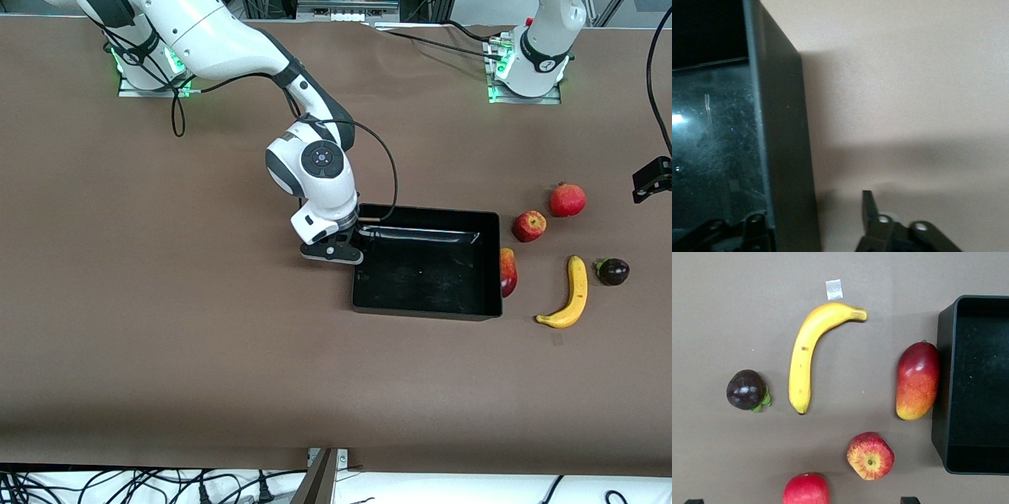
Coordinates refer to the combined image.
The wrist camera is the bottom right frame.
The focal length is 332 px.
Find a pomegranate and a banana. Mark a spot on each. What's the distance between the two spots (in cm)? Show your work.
Pomegranate: at (805, 498), depth ≈ 49.7 cm
Banana: at (805, 347), depth ≈ 49.5 cm
Gap in the image plane ≈ 22.7 cm
Depth gap = 49.7 − 49.5 = 0.2 cm
Straight-line distance = √(gap in the image plane² + depth gap²) = √(22.7² + 0.2²) = 22.7 cm
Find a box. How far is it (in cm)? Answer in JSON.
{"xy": [943, 385], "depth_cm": 46.5}
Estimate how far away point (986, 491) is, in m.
0.553
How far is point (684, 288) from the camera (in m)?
0.531
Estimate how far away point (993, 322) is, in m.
0.520
